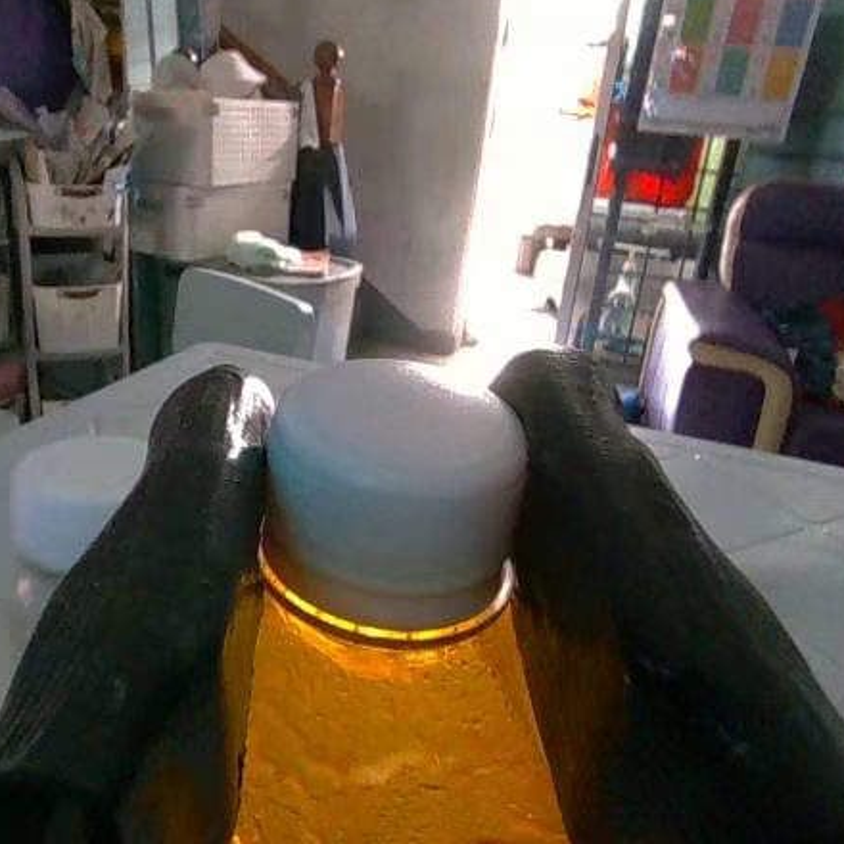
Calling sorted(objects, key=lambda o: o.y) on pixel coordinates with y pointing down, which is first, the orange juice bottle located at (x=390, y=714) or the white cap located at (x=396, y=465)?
The white cap
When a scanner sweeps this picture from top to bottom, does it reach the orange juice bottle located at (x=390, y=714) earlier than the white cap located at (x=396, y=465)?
No
